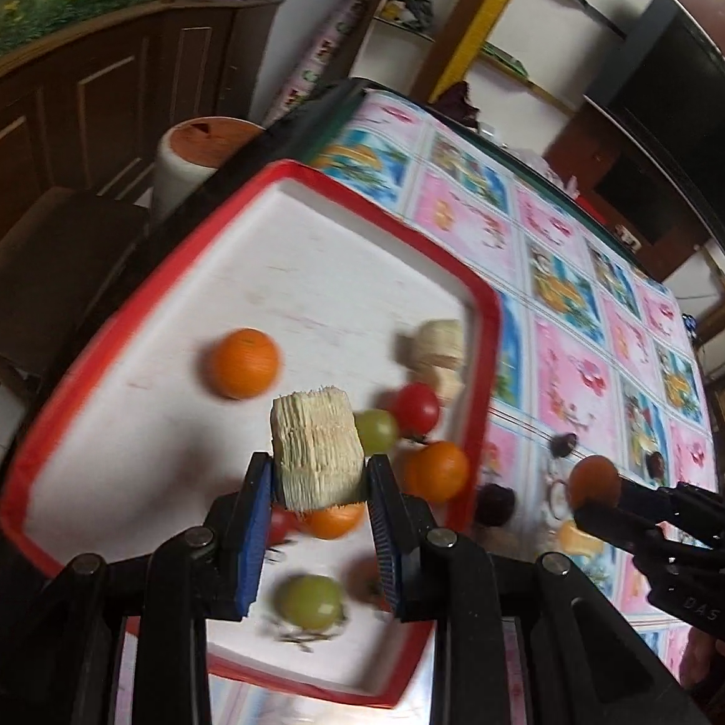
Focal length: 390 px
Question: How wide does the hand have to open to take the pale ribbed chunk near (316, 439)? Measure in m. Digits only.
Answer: 0.025

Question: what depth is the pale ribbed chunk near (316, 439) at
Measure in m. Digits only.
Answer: 0.108

